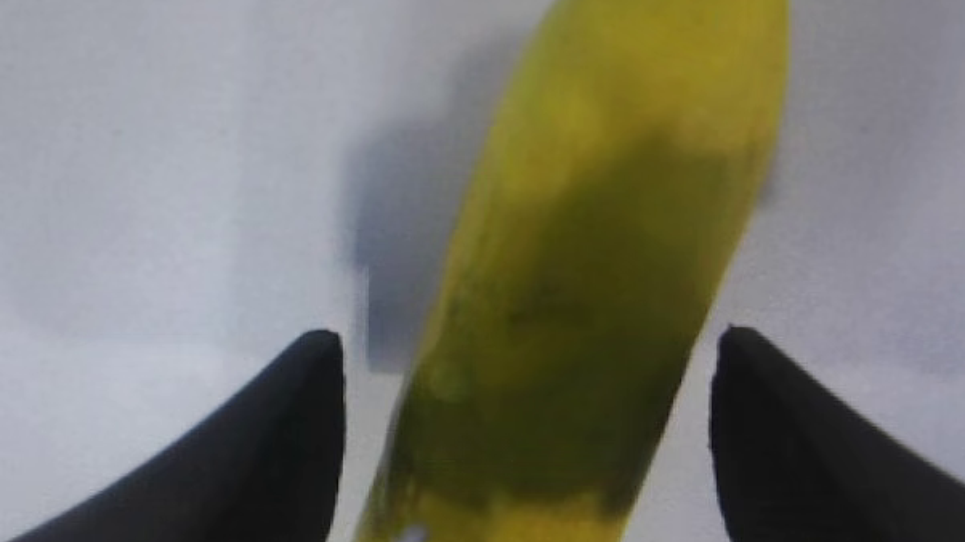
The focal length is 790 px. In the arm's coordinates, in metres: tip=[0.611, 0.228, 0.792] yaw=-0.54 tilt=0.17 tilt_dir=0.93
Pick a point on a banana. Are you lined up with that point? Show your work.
Banana: at (611, 252)
Going straight down, the gripper lands at: (528, 385)
Error right in the image ≈ 0.008 m
Error up in the image ≈ 0.029 m
Image right, in the arm's axes = (cos(yaw), sin(yaw)) = (cos(-0.54), sin(-0.54)) = (0.858, -0.514)
Image up, in the arm's axes = (-sin(yaw), cos(yaw)) = (0.514, 0.858)
Move = error right × image right + error up × image up = 0.008 × (0.858, -0.514) + 0.029 × (0.514, 0.858) = (0.022, 0.021) m
Goal = tip + move = (0.611, 0.228) + (0.022, 0.021) = (0.633, 0.249) m
Distance to move = √(0.022² + 0.021²) = 0.030 m
Lined up (within 0.02 m)? 0.030 ≥ 0.02, so no
